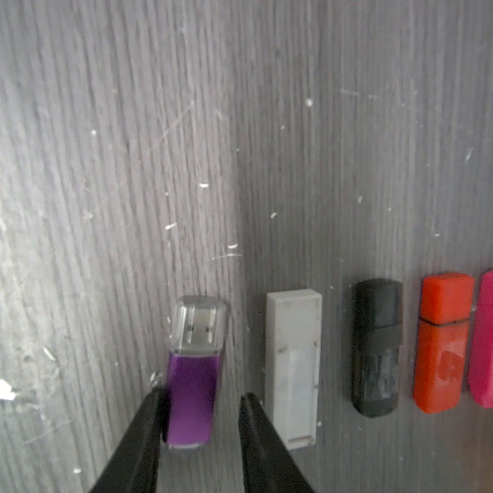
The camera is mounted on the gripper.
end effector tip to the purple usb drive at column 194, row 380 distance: 0.013 m
